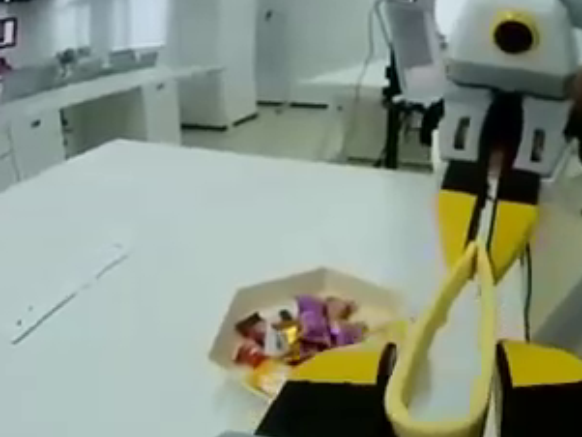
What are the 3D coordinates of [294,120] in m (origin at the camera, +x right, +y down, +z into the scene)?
(0.021, -1.097, 4.599)

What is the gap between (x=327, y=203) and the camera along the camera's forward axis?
2.449 feet

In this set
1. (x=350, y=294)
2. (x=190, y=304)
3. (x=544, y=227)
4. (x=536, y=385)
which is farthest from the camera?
(x=544, y=227)

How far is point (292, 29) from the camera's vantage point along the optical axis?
4.618 m

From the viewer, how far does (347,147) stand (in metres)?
2.736

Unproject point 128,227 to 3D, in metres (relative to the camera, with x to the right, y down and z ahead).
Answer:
(-0.304, 0.023, 0.712)

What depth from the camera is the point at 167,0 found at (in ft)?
14.806

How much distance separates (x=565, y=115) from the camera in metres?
0.196

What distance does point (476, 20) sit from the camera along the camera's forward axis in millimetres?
194

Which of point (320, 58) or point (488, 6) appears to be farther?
point (320, 58)

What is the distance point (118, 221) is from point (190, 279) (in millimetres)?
272

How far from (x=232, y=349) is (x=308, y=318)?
90 millimetres

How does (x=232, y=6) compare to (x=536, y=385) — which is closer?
(x=536, y=385)

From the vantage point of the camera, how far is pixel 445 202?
0.644 ft

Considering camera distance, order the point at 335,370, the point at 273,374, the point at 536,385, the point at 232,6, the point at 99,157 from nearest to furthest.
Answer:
1. the point at 536,385
2. the point at 335,370
3. the point at 273,374
4. the point at 99,157
5. the point at 232,6

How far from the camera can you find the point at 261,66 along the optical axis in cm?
496.4

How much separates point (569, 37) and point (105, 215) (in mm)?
799

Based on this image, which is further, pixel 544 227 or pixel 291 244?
pixel 544 227

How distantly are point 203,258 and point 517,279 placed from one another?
1.461 feet

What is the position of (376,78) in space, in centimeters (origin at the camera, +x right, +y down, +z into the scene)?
(50.3, -86.7, 239.0)

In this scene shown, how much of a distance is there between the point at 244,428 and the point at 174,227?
431 millimetres

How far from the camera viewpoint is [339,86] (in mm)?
2256

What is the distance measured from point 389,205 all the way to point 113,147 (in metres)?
0.928
